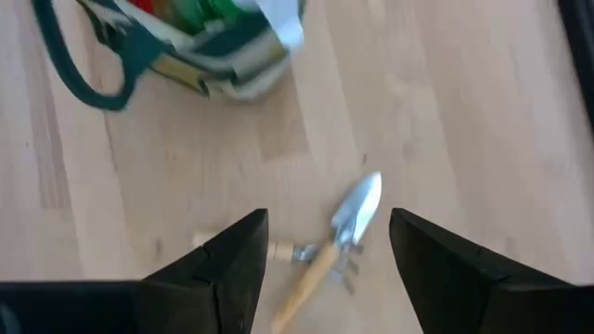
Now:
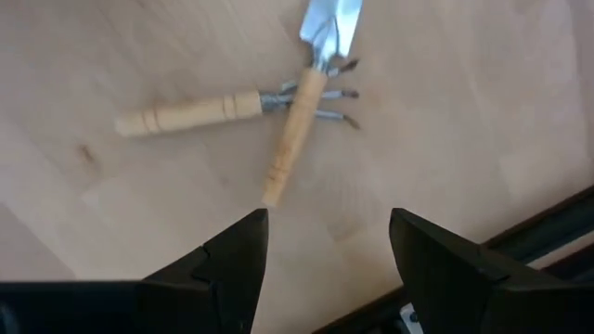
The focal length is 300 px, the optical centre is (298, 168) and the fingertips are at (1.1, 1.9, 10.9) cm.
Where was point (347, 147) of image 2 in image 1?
[341, 305]
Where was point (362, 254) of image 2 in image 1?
out of view
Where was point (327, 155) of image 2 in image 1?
[324, 308]
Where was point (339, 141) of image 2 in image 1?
[336, 299]
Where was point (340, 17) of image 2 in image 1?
[358, 218]
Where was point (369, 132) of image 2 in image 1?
[360, 298]
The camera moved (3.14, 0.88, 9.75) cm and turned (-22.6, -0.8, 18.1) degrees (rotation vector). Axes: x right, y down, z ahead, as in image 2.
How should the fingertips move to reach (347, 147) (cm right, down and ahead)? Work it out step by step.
In image 1: (341, 305)
Lens distortion: small
Corrected for the turn = (341, 305) rotated by (22.6, 0.8, -18.1) degrees = (361, 162)
Shift in y = 162 − 147 = 15 px
Pixels from centre = 162 − 168 = -6 px
Depth = (focal length × move down − pixels from centre × move ahead) ÷ shift = (300 × 0.88 − (-6) × 9.75) ÷ 15 = (264 − (-58.5)) ÷ 15 = 322.5 ÷ 15 = 21.5 cm
Right of the camera = (x − centre x) × depth ÷ focal length = (347 − 298) × 21.5 ÷ 300 = 3.5 cm
Down from the camera = (y − centre y) × depth ÷ focal length = (147 − 168) × 21.5 ÷ 300 = -1.5 cm
Offset = (right, down, depth) − fingertips = (3.5, -1.5, 21.5) − (1.1, 1.9, 10.9) = (2.4, -3.4, 10.6) cm
Is that point where the fingertips would close? no
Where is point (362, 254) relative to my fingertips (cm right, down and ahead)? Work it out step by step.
In image 1: out of view, so can't triangulate
Depth ≈ 24.8 cm
Right of the camera = (x − centre x) × depth ÷ focal length = (362 − 298) × 24.8 ÷ 300 = 5.3 cm
Down from the camera = (y − centre y) × depth ÷ focal length = (254 − 168) × 24.8 ÷ 300 = 7.1 cm
Offset = (right, down, depth) − fingertips = (5.3, 7.1, 24.8) − (1.1, 1.9, 10.9) = (4.2, 5.2, 13.9) cm
Is that point where the fingertips would close? no
